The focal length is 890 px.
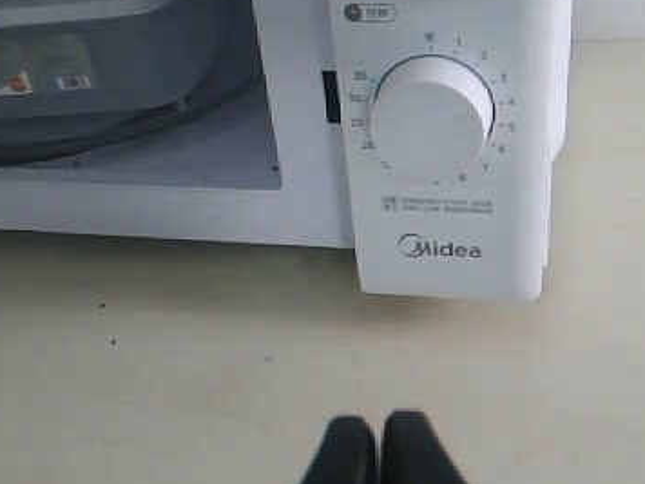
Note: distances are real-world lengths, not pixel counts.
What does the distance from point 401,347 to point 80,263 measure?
0.592 ft

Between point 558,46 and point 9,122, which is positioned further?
point 9,122

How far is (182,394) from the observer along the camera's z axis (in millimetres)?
372

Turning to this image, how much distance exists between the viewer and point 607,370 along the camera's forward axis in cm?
35.1

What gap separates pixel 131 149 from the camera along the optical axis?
0.46m

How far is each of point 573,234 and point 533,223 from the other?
0.297ft

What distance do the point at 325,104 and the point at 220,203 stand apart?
0.255 feet

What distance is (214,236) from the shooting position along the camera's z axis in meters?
0.43

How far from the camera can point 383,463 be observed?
0.10 metres

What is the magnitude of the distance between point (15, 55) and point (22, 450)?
0.663 ft

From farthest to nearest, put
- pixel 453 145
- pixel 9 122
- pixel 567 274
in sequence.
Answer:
pixel 9 122, pixel 567 274, pixel 453 145

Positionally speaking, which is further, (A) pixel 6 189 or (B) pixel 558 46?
(A) pixel 6 189

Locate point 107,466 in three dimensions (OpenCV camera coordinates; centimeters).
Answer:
(-8.1, 8.5, 34.5)

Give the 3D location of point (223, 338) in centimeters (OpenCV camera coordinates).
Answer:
(-4.4, 4.3, 39.9)

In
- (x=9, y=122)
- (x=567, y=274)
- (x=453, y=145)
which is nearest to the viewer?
(x=453, y=145)

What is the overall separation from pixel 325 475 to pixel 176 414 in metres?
0.28

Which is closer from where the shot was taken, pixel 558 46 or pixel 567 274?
pixel 558 46

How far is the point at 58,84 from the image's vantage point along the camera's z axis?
1.516 ft

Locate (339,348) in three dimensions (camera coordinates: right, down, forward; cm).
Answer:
(0.7, 4.6, 38.3)

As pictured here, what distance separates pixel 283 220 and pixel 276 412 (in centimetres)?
9.5

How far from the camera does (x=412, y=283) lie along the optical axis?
377 millimetres

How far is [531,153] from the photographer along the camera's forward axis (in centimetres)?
33.0

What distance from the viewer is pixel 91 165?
0.45 m
